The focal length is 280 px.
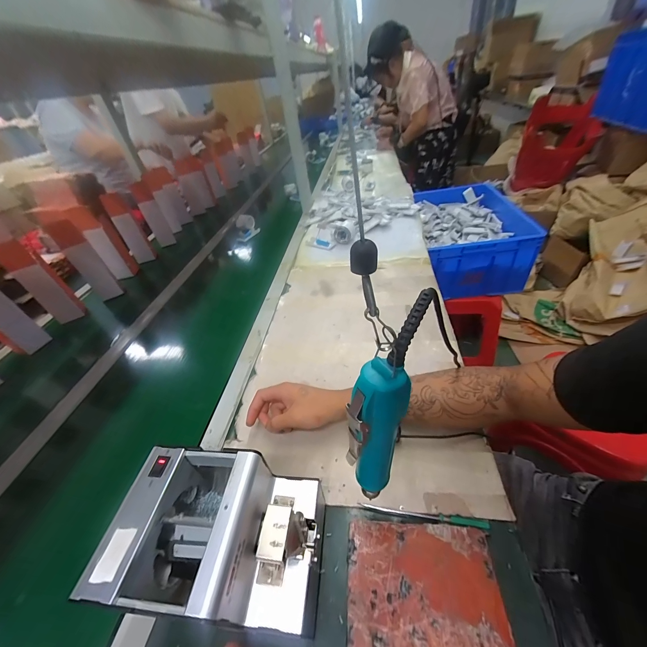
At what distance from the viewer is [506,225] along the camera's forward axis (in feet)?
3.423

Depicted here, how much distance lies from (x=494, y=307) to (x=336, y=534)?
97.4cm

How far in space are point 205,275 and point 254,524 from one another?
1.340 metres

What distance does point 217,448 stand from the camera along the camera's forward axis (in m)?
0.456

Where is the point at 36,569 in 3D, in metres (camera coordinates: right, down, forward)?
(-0.617, 0.528, 0.607)

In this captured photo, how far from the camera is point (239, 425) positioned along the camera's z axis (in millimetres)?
467

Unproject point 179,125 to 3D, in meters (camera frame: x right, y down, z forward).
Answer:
(-0.910, -1.254, 1.790)

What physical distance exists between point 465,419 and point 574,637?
0.270 metres

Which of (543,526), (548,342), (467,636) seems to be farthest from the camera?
(548,342)

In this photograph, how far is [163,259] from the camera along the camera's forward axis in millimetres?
1078

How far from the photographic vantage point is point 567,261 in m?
1.569

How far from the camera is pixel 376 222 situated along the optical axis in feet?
3.140

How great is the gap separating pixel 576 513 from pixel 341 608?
14.74 inches

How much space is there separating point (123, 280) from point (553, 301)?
1.934 meters

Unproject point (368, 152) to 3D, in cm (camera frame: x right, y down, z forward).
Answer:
(26.0, -99.0, 164.0)

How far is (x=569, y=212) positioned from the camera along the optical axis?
1.536 meters

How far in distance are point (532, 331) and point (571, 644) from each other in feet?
4.307

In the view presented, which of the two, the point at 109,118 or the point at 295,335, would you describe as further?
the point at 109,118

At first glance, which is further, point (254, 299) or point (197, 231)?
point (254, 299)

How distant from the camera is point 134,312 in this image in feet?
2.972

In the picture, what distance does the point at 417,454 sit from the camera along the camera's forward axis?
399 millimetres

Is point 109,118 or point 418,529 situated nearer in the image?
point 418,529

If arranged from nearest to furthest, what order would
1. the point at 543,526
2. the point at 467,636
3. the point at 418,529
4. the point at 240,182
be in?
the point at 467,636 < the point at 418,529 < the point at 543,526 < the point at 240,182
